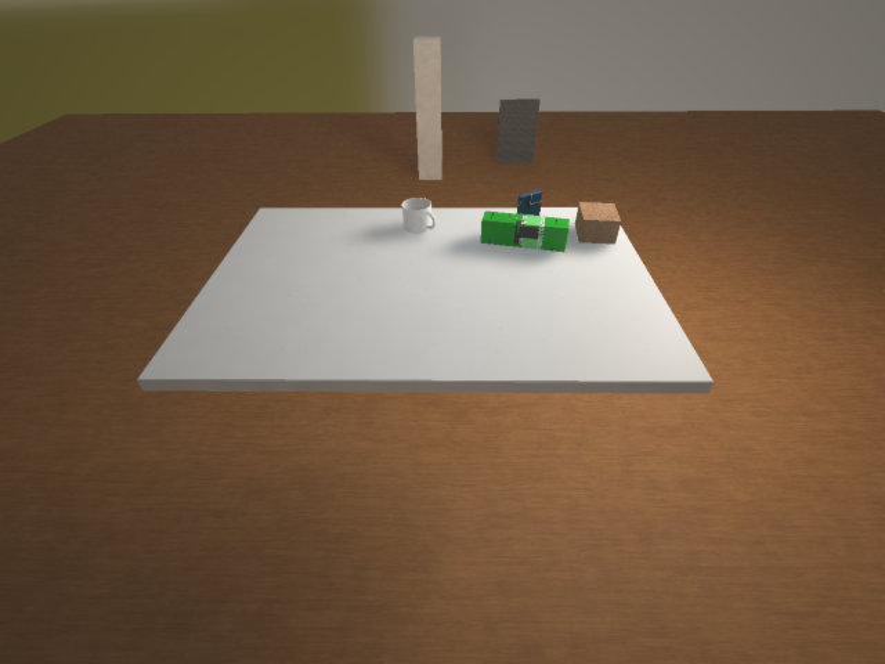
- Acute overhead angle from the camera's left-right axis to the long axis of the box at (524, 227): 13 deg
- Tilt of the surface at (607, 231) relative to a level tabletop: 90 deg
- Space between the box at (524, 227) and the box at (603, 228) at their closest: 1.3 inches
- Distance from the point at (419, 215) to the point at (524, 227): 10.2 inches
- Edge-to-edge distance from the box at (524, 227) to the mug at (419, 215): 4.5 inches
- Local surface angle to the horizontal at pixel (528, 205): 90 deg
